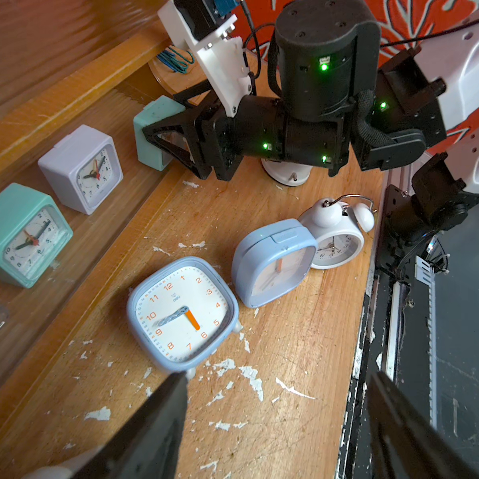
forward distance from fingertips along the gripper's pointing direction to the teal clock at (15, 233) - 12 centimetres
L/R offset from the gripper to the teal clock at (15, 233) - 19 centimetres to the left
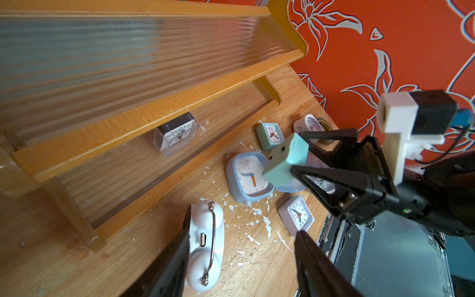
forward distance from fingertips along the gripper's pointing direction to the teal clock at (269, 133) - 32 centimetres
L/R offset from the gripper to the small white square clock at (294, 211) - 12 centimetres to the right
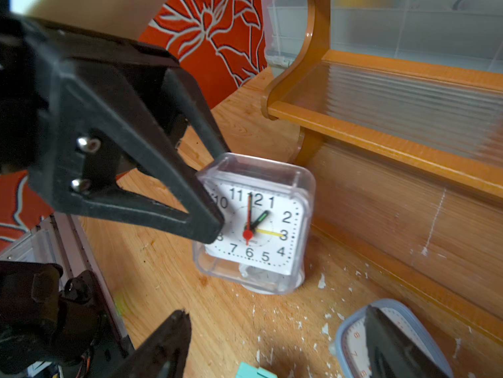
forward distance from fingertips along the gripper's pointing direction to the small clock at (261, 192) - 3 centimetres
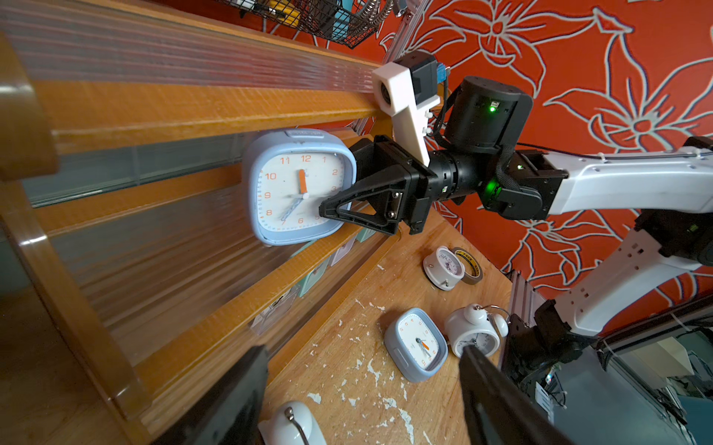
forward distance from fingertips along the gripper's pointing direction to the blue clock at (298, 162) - 14 centimetres
